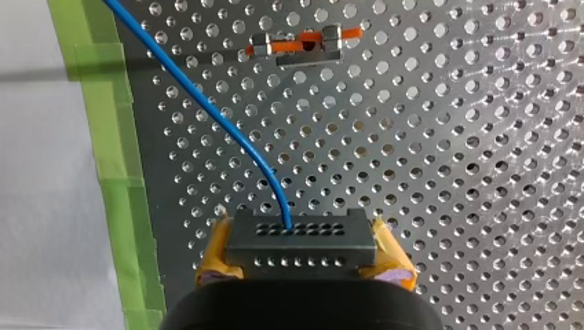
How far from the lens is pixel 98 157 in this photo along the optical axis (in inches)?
13.66

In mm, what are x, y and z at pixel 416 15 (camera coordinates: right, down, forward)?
(84, -110, 284)

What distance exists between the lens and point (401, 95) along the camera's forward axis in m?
0.301

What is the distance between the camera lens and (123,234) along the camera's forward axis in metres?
0.366

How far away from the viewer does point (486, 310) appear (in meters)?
0.342

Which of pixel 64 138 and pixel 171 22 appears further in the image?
pixel 64 138

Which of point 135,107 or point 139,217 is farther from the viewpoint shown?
point 139,217

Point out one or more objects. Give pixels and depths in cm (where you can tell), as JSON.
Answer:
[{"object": "green tape", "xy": [113, 171], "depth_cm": 34.9}, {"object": "connector", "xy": [300, 238]}, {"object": "table", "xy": [448, 171], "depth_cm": 31.6}, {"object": "clip", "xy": [303, 43]}]

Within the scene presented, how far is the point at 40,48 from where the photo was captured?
327 mm

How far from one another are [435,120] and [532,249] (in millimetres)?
128

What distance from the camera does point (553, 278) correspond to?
12.88 inches

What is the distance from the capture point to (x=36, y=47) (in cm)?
32.7

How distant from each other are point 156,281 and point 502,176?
30.2 cm

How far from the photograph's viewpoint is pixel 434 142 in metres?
0.307

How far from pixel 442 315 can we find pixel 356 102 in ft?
0.633

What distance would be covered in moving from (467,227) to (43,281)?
39.3 cm

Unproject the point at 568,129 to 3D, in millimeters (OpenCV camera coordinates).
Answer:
(193, -33, 293)

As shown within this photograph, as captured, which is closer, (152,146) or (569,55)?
(569,55)
